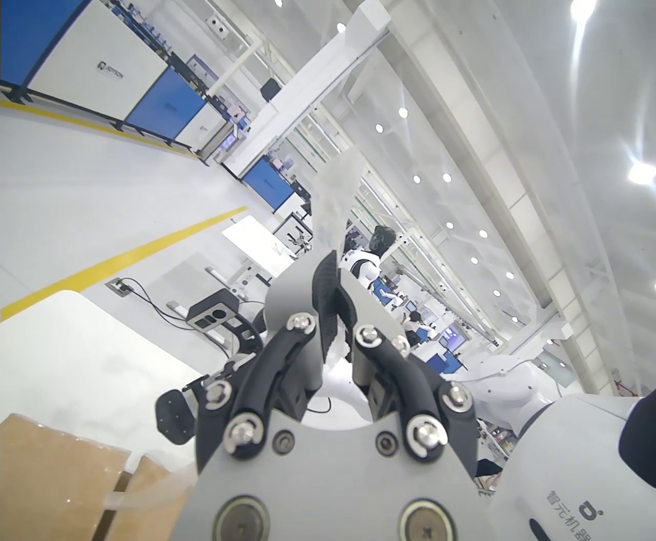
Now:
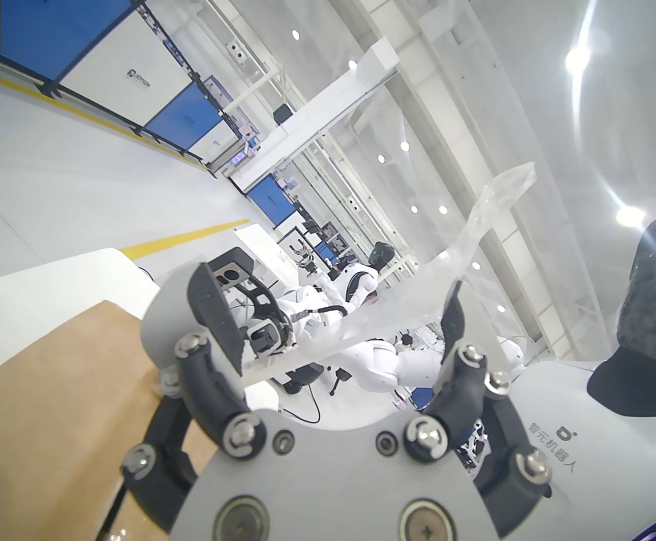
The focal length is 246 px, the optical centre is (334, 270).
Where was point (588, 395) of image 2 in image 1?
[619, 458]
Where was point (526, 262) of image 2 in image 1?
[536, 229]
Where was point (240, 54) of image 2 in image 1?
[221, 28]
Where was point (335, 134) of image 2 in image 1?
[329, 105]
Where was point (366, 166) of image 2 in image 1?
[363, 137]
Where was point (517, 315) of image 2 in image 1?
[527, 281]
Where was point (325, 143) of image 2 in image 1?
[318, 117]
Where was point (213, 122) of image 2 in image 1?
[197, 107]
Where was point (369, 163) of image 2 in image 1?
[367, 133]
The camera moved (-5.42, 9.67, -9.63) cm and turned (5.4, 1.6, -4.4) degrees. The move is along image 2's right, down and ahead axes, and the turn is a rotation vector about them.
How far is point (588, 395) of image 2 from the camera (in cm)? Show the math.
Same point in image 1: (619, 458)
Lens distortion: too large to triangulate
Depth ≈ 33.7 cm
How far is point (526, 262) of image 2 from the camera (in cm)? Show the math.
Same point in image 1: (536, 229)
Lens distortion: too large to triangulate
Depth ≈ 492.8 cm
